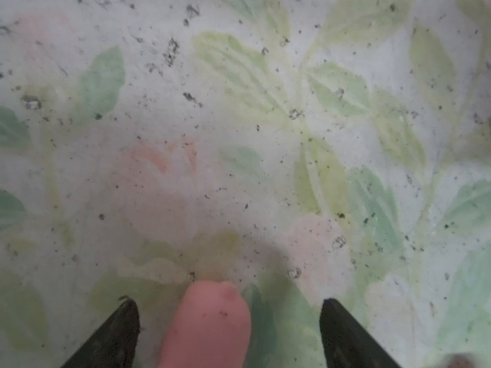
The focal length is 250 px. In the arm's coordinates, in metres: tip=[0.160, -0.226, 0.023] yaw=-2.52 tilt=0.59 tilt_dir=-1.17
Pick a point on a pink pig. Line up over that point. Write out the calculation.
Pink pig: at (204, 346)
Spot straight below the gripper: (229, 317)
Error right in the image ≈ -0.009 m
Error up in the image ≈ -0.004 m
Image right, in the arm's axes = (cos(yaw), sin(yaw)) = (cos(-2.52), sin(-2.52)) = (-0.813, -0.582)
Image up, in the arm's axes = (-sin(yaw), cos(yaw)) = (0.582, -0.813)
Move = error right × image right + error up × image up = -0.009 × (-0.813, -0.582) + (-0.004) × (0.582, -0.813) = (0.005, 0.008) m
Target = tip + move = (0.160, -0.226) + (0.005, 0.008) = (0.165, -0.218) m
Distance to move = √(0.005² + 0.008²) = 0.009 m
Lined up before moving (within 0.02 m)? 0.009 < 0.02, so yes
